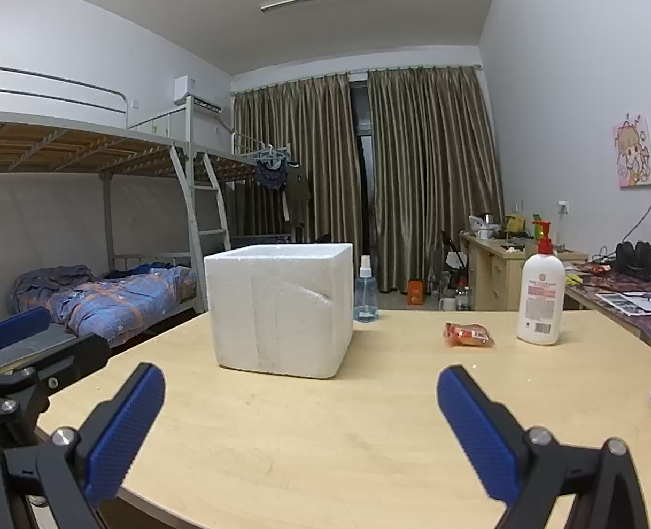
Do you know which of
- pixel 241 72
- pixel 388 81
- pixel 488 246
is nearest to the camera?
pixel 488 246

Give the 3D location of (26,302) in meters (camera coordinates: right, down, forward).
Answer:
(-1.739, 0.215, 1.314)

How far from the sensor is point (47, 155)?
136.0 centimetres

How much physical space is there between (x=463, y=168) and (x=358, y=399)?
3647mm

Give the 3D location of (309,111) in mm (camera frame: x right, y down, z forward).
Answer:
(-170, -1902, 3778)

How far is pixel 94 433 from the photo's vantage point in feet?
0.205

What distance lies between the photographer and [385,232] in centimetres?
374.1

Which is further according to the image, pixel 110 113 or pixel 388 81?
pixel 388 81

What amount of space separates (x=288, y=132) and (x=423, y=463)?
411.8 cm

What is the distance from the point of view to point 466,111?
328.4 centimetres

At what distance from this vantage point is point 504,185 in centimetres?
317.0

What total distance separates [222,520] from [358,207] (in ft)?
12.403

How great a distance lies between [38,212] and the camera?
1.623 meters

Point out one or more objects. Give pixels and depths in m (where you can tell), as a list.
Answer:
- white pump bottle [541, 301]: 0.433 m
- clear spray bottle [365, 293]

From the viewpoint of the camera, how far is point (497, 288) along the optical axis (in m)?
1.775

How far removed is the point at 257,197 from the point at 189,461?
410.2cm

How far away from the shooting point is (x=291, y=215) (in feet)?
11.969
